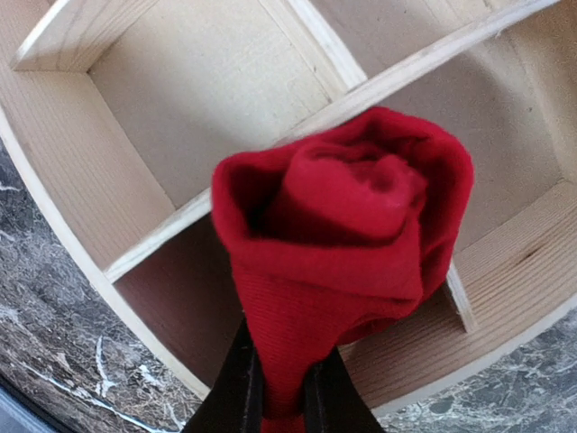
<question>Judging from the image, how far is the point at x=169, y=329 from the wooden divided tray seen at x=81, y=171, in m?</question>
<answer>~0.053 metres</answer>
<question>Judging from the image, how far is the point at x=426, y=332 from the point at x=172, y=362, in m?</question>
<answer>~0.079 metres</answer>
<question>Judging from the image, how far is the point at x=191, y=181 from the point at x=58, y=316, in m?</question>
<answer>~0.137 metres</answer>
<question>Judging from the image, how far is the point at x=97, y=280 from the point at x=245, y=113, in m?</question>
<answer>~0.071 metres</answer>
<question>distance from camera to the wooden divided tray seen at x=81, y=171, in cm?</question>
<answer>Roughly 7.9 centimetres.</answer>
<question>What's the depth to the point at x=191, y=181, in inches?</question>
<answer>Maybe 4.4 inches.</answer>
